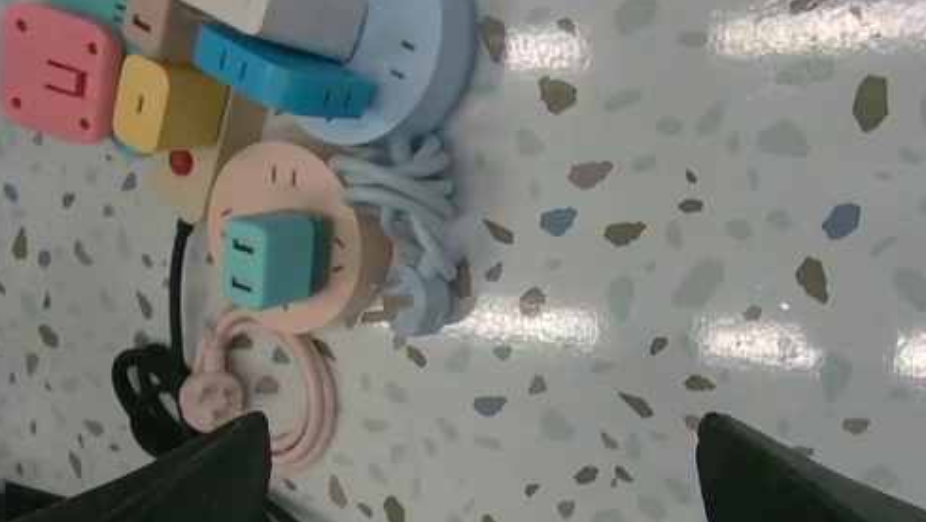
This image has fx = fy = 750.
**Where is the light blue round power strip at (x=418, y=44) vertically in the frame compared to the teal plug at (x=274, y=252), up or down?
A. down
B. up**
B

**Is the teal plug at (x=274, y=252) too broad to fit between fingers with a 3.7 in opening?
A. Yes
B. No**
B

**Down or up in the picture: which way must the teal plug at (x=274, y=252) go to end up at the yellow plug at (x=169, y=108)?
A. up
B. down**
A

